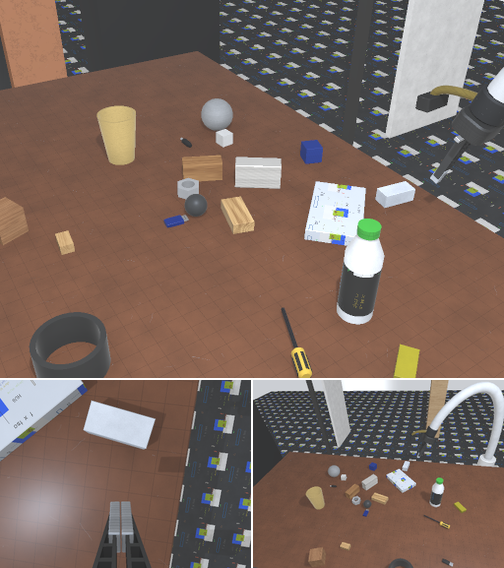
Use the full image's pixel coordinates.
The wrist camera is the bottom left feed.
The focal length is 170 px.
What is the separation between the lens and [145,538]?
205 mm

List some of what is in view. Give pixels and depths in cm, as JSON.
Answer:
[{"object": "box", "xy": [119, 425], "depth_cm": 16.5}]

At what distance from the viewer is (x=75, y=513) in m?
0.202

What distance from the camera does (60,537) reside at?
205 millimetres

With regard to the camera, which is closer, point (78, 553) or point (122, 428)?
point (122, 428)

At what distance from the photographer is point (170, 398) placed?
0.188 m

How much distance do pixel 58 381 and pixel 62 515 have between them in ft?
0.479

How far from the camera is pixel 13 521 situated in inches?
7.97

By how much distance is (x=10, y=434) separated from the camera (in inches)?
6.72

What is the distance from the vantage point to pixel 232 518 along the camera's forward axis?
1014mm

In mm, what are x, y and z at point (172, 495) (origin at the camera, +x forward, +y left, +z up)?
(200, -53, -24)

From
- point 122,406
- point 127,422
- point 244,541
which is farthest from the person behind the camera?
point 244,541

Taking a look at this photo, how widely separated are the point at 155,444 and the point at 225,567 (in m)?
1.150

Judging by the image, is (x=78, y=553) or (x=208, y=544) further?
(x=208, y=544)

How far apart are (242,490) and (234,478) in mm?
85

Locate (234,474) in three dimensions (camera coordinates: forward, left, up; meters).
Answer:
(0.987, -0.589, 0.000)

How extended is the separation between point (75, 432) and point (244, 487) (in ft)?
3.520

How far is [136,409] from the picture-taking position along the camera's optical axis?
0.189 m
